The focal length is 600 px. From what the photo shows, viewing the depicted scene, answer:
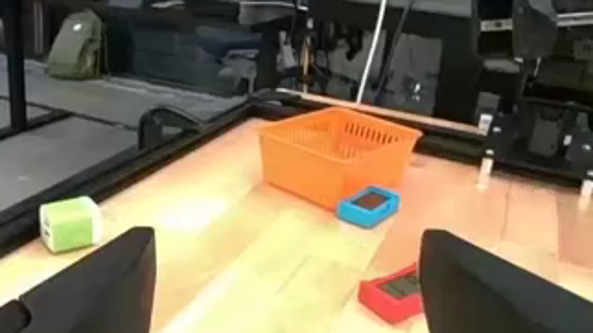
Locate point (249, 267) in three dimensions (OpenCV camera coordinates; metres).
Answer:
(-0.037, 0.078, 0.464)

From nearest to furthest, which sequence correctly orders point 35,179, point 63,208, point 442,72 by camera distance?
1. point 63,208
2. point 442,72
3. point 35,179

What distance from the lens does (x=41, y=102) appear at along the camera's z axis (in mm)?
3506

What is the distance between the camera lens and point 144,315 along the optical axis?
95 millimetres

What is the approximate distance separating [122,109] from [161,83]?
575 mm

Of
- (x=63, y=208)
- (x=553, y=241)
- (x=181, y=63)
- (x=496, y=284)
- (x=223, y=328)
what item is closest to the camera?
(x=496, y=284)

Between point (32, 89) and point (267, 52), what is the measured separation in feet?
6.782

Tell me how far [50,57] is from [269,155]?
3.777 m

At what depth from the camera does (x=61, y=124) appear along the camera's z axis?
326.9cm

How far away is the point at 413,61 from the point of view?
1167mm

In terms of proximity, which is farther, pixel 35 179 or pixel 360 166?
pixel 35 179

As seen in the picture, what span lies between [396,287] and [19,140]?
9.672ft

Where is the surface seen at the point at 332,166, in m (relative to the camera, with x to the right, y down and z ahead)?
(0.032, 0.000, 0.567)

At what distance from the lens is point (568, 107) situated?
709 mm

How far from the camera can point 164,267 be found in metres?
0.447

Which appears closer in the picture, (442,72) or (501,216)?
(501,216)

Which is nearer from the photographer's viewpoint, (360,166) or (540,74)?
(360,166)

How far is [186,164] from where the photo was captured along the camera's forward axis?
0.641 metres

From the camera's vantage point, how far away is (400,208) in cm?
60.2

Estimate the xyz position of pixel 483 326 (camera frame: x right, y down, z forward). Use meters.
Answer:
(0.026, 0.022, 0.087)

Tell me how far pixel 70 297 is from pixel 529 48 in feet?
1.893

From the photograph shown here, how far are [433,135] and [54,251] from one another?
527 millimetres

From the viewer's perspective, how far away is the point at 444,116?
1.170 meters
